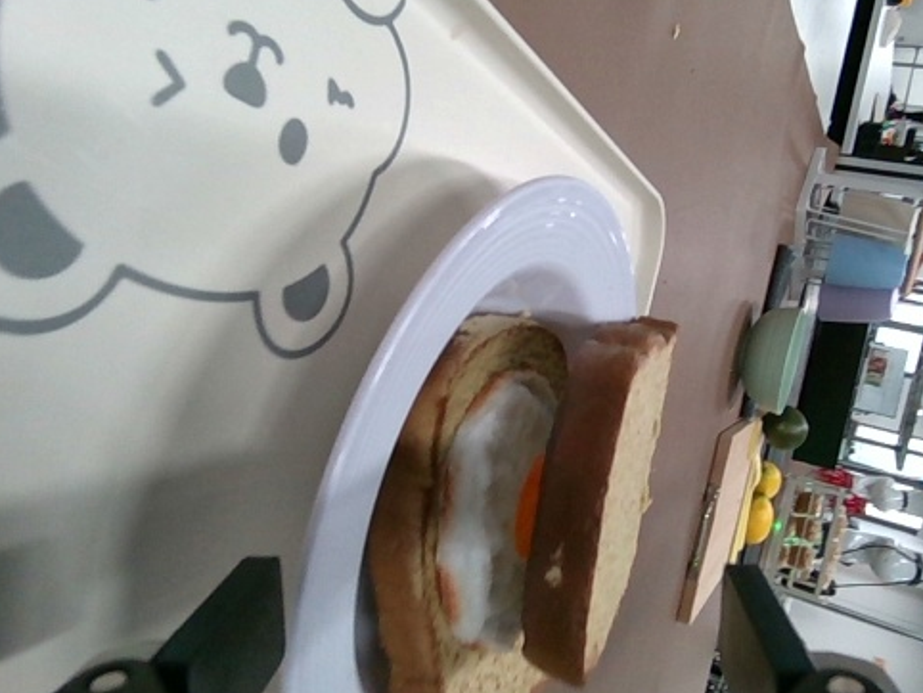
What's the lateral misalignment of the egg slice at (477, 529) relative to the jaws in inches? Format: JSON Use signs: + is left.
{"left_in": 0.5}
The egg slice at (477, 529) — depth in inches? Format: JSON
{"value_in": 8.5}
